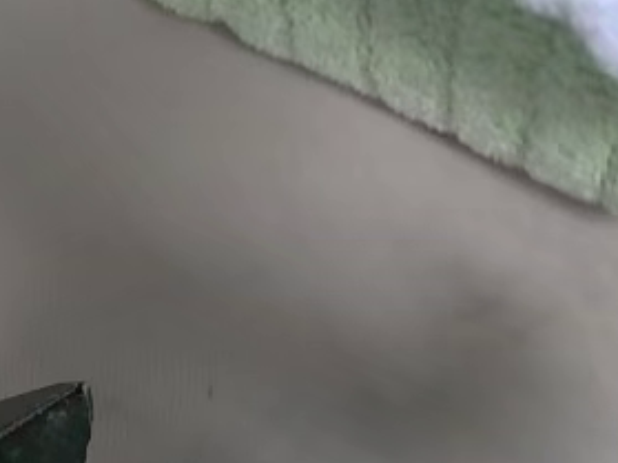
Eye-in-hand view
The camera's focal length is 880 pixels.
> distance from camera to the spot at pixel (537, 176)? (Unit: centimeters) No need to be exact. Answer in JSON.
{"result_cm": 14}
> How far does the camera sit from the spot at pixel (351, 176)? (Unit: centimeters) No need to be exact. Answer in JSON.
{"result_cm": 14}
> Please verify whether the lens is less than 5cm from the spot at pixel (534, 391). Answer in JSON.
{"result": false}
